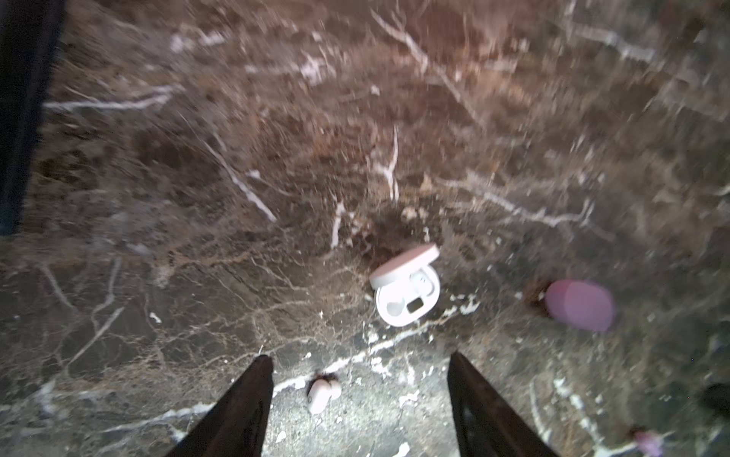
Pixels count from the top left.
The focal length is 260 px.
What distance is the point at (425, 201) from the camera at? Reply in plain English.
The camera sees the point at (425, 201) at a depth of 0.254 m.

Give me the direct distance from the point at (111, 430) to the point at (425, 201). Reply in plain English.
distance from the point at (111, 430) to the point at (425, 201) is roughly 0.292 m

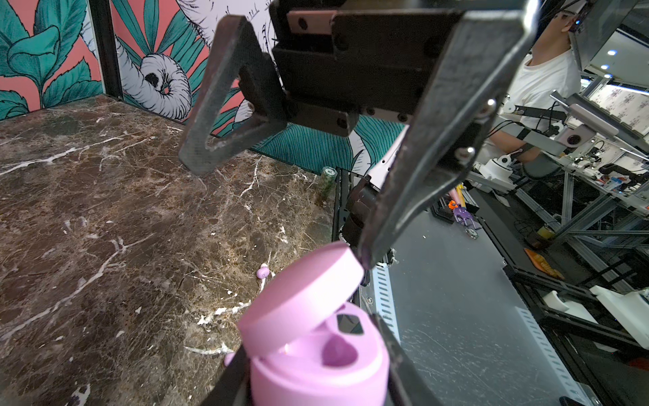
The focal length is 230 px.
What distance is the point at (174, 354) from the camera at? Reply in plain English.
The camera sees the point at (174, 354) at a depth of 0.275 m.

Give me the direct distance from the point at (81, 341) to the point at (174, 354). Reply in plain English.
distance from the point at (81, 341) to the point at (174, 354) is roughly 0.098 m

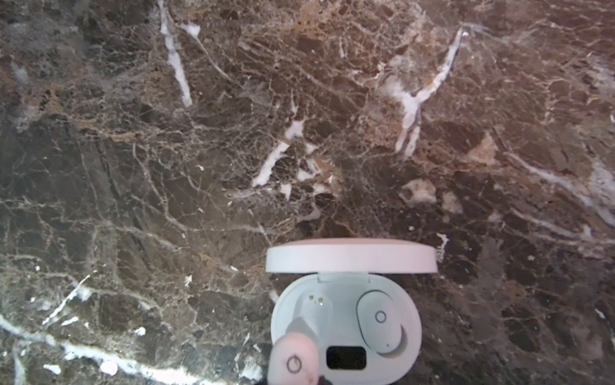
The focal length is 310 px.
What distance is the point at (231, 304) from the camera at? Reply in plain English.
The camera sees the point at (231, 304) at a depth of 0.143 m.

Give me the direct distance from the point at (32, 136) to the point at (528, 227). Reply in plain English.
distance from the point at (32, 136) to the point at (528, 227) is roughly 0.254 m

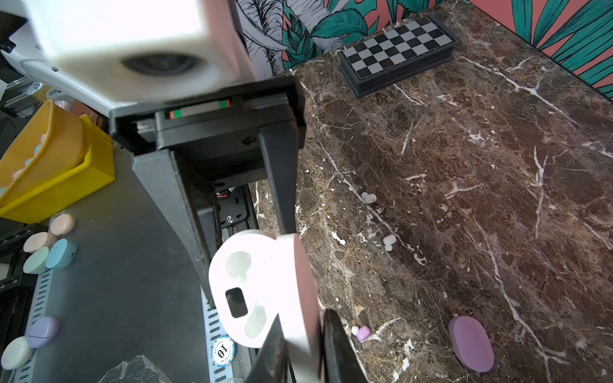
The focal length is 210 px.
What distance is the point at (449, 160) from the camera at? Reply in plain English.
The camera sees the point at (449, 160) at a depth of 0.416 m.

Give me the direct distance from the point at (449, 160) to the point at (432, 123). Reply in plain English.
distance from the point at (449, 160) to the point at (432, 123) is roughly 0.089 m

